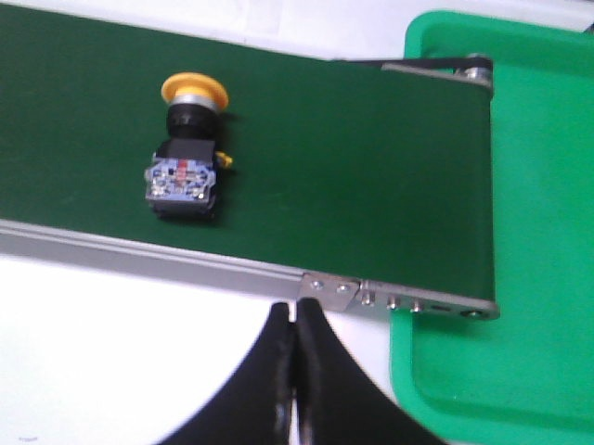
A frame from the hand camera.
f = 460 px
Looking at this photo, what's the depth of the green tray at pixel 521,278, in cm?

Roughly 33.8 centimetres.

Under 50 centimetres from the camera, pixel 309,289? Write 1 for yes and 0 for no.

1

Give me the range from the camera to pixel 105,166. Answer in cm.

Approximately 27.5 centimetres.

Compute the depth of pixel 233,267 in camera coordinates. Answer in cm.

The camera is 26.1 centimetres from pixel 233,267.

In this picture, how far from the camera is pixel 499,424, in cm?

26.6 centimetres.

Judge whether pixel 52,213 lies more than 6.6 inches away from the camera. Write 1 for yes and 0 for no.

1

